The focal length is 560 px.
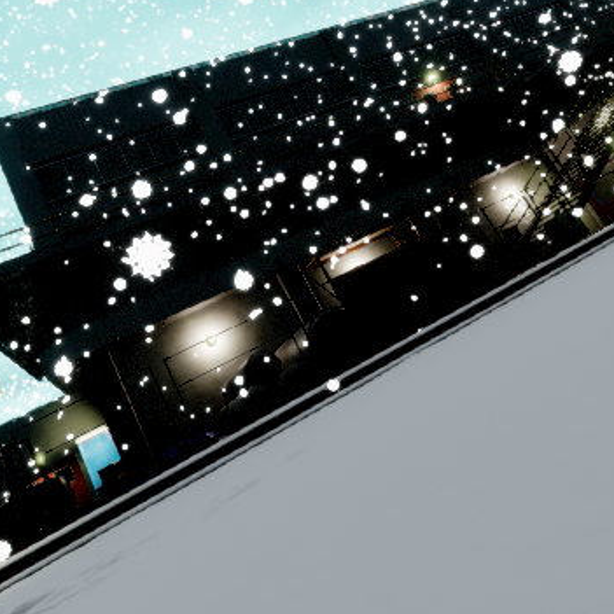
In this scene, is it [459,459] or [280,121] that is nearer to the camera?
[459,459]

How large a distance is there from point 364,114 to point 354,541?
86.0ft

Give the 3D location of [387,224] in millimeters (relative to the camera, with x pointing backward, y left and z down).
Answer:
(-22609, -3244, -3472)

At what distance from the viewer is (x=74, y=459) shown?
26.8m

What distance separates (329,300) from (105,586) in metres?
19.6

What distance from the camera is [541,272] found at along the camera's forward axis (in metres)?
12.3

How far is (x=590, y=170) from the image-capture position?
59.8 feet

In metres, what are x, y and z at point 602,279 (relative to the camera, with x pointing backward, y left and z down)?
(-6.15, -3.17, -0.35)

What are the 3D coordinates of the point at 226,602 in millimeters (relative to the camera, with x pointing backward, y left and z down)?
(-2188, 296, 1044)

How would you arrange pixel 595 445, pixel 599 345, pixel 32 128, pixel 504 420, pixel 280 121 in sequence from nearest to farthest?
pixel 595 445 → pixel 504 420 → pixel 599 345 → pixel 32 128 → pixel 280 121

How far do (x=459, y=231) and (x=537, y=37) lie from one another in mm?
14341

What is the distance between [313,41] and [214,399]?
17862mm

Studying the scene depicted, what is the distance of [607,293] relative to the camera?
4731 mm

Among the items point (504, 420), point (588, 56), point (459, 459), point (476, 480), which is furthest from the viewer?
point (588, 56)

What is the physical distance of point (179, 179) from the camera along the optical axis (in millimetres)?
22827

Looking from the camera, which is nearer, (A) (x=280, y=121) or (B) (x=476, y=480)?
(B) (x=476, y=480)

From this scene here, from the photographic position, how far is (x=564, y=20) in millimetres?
31613

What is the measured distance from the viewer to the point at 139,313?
1978cm

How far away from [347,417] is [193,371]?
15.7 m

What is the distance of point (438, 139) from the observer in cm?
2681

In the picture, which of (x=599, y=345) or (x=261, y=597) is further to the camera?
(x=599, y=345)

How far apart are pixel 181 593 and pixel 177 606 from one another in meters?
0.18

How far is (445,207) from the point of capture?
84.1 feet
